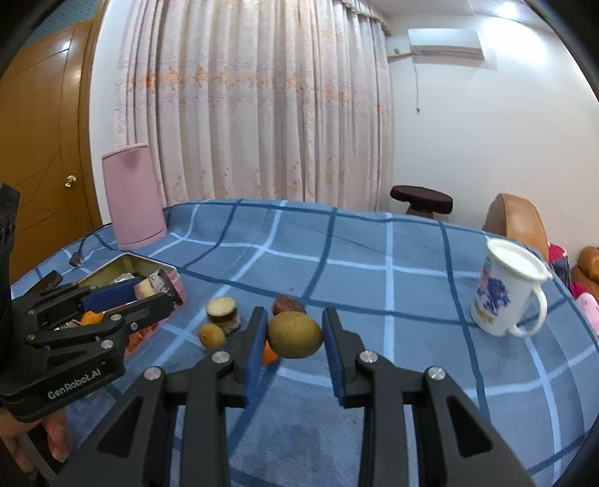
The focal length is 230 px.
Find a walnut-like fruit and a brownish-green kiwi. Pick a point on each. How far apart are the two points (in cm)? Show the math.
Walnut-like fruit: at (212, 336), depth ≈ 19.8 cm
Brownish-green kiwi: at (295, 334), depth ≈ 10.4 cm
Gap in the image plane ≈ 8.6 cm
Depth gap = 19.8 − 10.4 = 9.4 cm
Total distance = √(gap in the image plane² + depth gap²) = √(8.6² + 9.4²) = 12.7 cm
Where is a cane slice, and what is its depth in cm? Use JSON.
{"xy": [222, 310], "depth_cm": 22.1}
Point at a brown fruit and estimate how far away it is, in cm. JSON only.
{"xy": [287, 304], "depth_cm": 23.3}
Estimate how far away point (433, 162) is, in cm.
193.6
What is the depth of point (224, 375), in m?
0.071
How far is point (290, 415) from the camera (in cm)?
14.7
